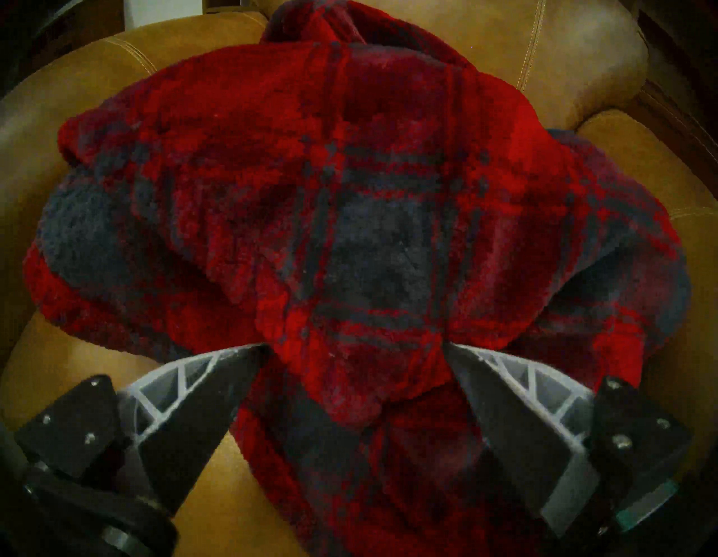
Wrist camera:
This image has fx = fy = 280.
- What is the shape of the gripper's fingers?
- Each finger is a wedge that tapers to a narrow tip.
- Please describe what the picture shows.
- The picture shows a robotic gripper with two dark fingers positioned at a crumpled red and grey plaid blanket lying on tan, leather-like upholstered furniture.
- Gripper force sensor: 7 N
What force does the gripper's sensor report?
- 7 N
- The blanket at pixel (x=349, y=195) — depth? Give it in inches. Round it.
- 3 inches.
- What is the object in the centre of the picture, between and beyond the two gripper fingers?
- A plush plaid blanket
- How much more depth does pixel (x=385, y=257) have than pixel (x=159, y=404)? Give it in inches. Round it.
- 1 inch.
